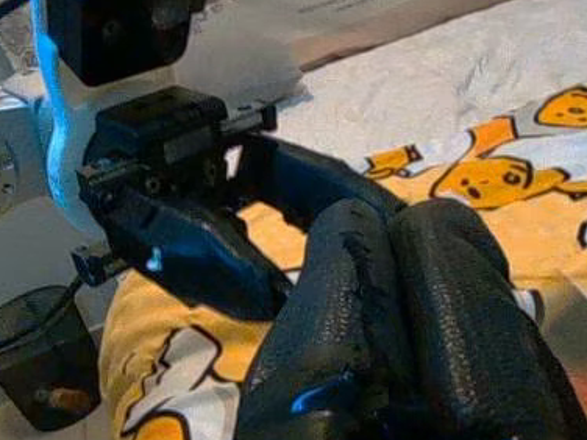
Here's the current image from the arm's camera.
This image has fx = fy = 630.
Can you tell if the surface at (494, 95) is closer to the camera than the surface at (208, 255)?
No.

the camera and the surface at (530, 66) less than 20 in apart?
No.

how far is it the surface at (544, 378) to the surface at (448, 356)
Use inches.
Approximately 0.4 in.

Could you estimate how far the surface at (47, 81) is from the camera (inches)?
The depth is 8.5 in.

Straight-line distance, the surface at (350, 325) to the surface at (47, 81) (inches)?
The distance is about 7.1 in.

Find the distance between the surface at (448, 356) and the camera. Use inches.
Close to 2.5 in.

Looking at this photo, what's the depth of the surface at (350, 325) (inches)?
Roughly 2.7 in from the viewpoint.

